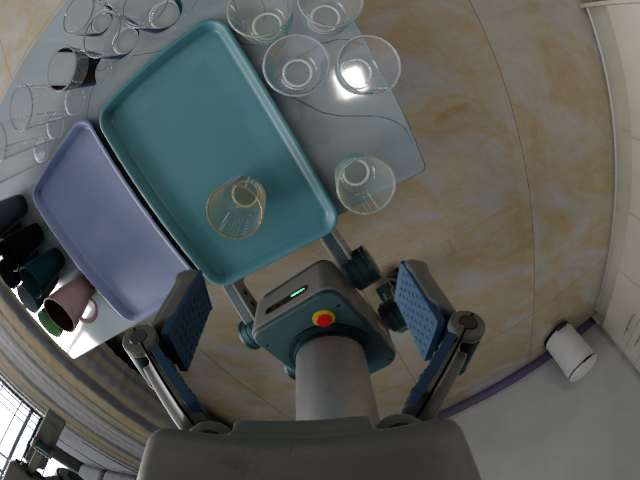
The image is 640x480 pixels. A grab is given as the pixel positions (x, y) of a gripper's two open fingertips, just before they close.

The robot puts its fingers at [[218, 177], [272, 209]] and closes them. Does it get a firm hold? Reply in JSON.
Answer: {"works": true}

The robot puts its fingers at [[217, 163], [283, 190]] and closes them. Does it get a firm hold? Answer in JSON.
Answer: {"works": false, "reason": "slips"}

